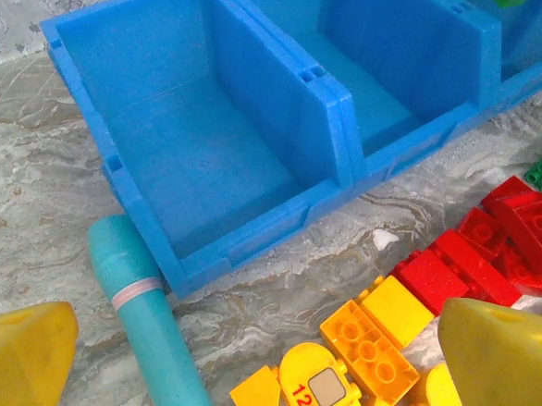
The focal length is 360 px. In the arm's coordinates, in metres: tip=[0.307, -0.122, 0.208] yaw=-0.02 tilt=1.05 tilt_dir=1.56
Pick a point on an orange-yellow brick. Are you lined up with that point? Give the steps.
Orange-yellow brick: at (392, 308)
Going straight down, the gripper lands at: (262, 386)
Gap right in the image: about 0.091 m
Gap up in the image: about 0.047 m
Image right, in the arm's axes = (cos(yaw), sin(yaw)) = (cos(-0.02), sin(-0.02)) = (1.000, -0.020)
Image up, in the arm's axes = (-sin(yaw), cos(yaw)) = (0.020, 1.000)
Move = gap right * image right + gap up * image up = 0.091 * (1.000, -0.020) + 0.047 * (0.020, 1.000) = (0.092, 0.045) m
Goal = tip + move = (0.307, -0.122) + (0.092, 0.045) = (0.399, -0.077) m
Distance to move = sqrt(0.092^2 + 0.045^2) = 0.102 m
Lined up (within 0.02 m)? 0.102 >= 0.02, so no
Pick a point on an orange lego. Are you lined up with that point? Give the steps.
Orange lego: at (378, 366)
Going straight down, the gripper lands at: (262, 386)
Gap right in the image: about 0.079 m
Gap up in the image: about 0.013 m
Image right, in the arm's axes = (cos(yaw), sin(yaw)) = (cos(-0.02), sin(-0.02)) = (1.000, -0.020)
Image up, in the arm's axes = (-sin(yaw), cos(yaw)) = (0.020, 1.000)
Move = gap right * image right + gap up * image up = 0.079 * (1.000, -0.020) + 0.013 * (0.020, 1.000) = (0.079, 0.011) m
Goal = tip + move = (0.307, -0.122) + (0.079, 0.011) = (0.386, -0.111) m
Distance to move = sqrt(0.079^2 + 0.011^2) = 0.080 m
Lined up (within 0.02 m)? 0.080 >= 0.02, so no
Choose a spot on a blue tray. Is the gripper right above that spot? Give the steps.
Blue tray: at (249, 93)
Going straight down, the gripper lands at: (262, 386)
Gap right in the image: about -0.008 m
Gap up in the image: about 0.243 m
Image right, in the arm's axes = (cos(yaw), sin(yaw)) = (cos(-0.02), sin(-0.02)) = (1.000, -0.020)
Image up, in the arm's axes = (-sin(yaw), cos(yaw)) = (0.020, 1.000)
Move = gap right * image right + gap up * image up = -0.008 * (1.000, -0.020) + 0.243 * (0.020, 1.000) = (-0.003, 0.243) m
Goal = tip + move = (0.307, -0.122) + (-0.003, 0.243) = (0.304, 0.121) m
Distance to move = sqrt((-0.003)^2 + 0.243^2) = 0.243 m
Lined up (within 0.02 m)? 0.243 >= 0.02, so no
